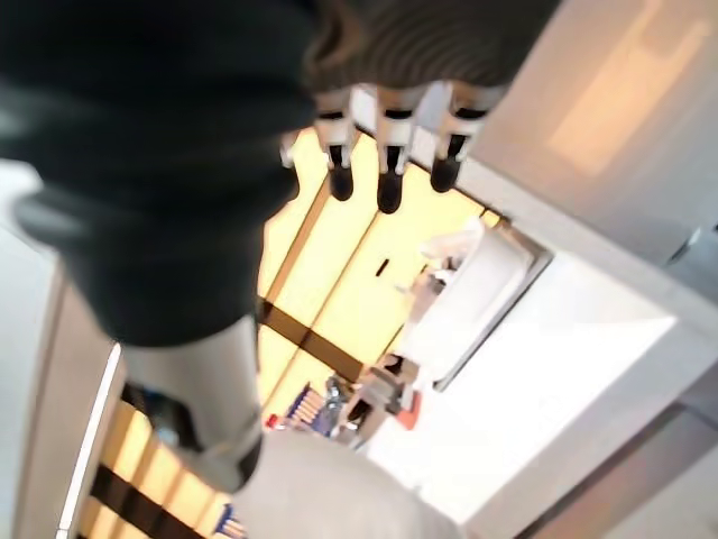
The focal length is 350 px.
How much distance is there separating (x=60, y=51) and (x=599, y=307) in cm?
40.4

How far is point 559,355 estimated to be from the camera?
13.95 inches

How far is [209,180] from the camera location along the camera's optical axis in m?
0.051

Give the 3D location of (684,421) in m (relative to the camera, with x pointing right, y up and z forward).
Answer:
(0.276, -0.108, 0.284)

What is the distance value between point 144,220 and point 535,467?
0.361 m

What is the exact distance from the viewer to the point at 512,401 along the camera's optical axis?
1.268ft

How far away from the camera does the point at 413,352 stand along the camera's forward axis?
58.8cm

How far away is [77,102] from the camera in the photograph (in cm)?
4.1

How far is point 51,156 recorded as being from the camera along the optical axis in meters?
0.045

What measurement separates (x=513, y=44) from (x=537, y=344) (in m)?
0.392

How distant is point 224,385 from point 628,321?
33.7 centimetres

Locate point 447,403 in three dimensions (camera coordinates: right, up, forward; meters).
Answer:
(0.164, -0.182, 0.556)

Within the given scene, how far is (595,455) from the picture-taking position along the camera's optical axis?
29.0 centimetres

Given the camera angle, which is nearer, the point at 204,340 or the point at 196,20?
the point at 196,20

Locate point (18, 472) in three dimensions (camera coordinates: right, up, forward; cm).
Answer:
(-85.4, -48.8, 92.7)

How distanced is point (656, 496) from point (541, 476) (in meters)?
0.106

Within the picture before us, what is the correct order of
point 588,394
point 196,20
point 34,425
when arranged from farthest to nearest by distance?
point 34,425 → point 588,394 → point 196,20

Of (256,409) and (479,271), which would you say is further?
(479,271)

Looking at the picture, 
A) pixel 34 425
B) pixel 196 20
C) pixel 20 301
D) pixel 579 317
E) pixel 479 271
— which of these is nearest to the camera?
pixel 196 20

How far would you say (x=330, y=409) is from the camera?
111.7cm

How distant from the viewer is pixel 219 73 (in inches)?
1.76

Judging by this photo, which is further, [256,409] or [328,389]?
[328,389]

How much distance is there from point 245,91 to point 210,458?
0.075 m
